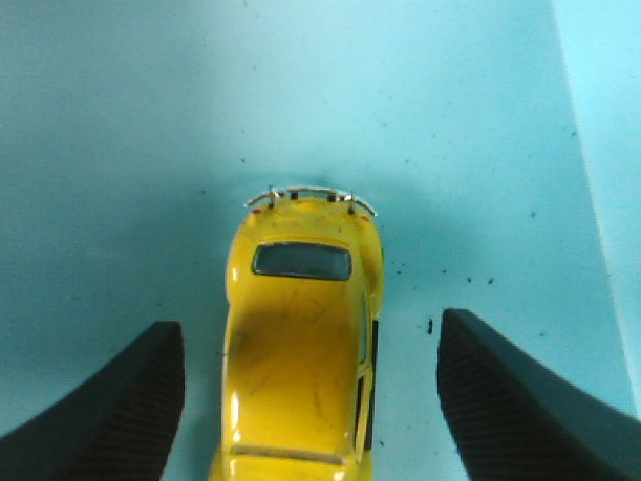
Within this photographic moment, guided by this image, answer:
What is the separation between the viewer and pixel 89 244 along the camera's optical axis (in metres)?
0.185

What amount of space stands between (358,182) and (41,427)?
0.418 feet

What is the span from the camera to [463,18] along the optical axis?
0.589ft

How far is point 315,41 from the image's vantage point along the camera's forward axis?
183 mm

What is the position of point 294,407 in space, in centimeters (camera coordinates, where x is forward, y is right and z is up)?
(12.7, -0.6, -4.0)

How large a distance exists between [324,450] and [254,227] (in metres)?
0.060

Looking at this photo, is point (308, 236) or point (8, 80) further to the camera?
point (8, 80)

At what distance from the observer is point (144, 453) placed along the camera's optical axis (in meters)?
0.089

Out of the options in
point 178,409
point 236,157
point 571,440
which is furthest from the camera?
point 236,157

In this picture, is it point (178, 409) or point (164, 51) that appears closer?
point (178, 409)

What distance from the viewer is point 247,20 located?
185mm

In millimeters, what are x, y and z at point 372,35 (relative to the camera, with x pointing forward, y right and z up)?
(182, 19, 74)

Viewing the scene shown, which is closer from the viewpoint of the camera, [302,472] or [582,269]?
[302,472]

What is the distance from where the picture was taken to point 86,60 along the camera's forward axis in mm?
189

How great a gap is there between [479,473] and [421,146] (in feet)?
0.375

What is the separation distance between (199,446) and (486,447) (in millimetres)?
118

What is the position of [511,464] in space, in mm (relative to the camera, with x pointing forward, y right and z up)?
(80, 29, -34)

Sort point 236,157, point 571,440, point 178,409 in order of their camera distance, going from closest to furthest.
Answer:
point 571,440 < point 178,409 < point 236,157

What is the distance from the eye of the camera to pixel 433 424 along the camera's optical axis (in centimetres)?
17.3

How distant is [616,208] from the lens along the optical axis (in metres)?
0.161

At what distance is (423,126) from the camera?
0.179 metres

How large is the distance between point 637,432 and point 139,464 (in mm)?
74

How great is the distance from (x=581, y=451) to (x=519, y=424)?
0.045ft
